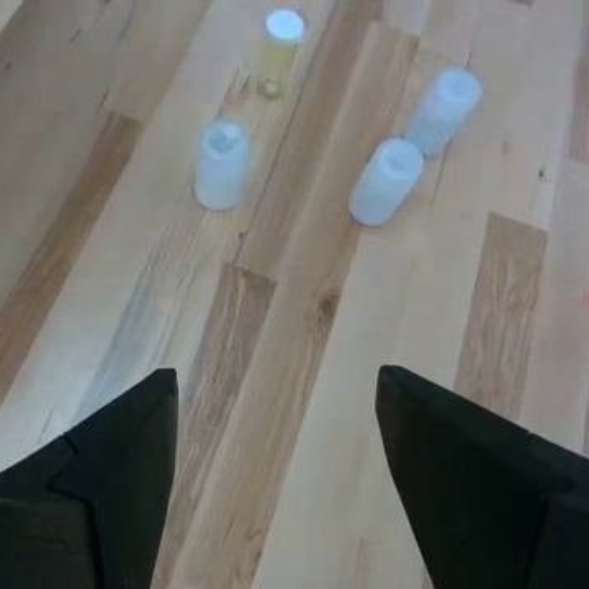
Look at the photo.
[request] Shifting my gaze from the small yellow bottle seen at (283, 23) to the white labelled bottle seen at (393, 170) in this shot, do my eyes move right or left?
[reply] right
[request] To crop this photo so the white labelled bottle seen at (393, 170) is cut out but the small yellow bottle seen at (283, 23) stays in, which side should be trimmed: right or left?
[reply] right
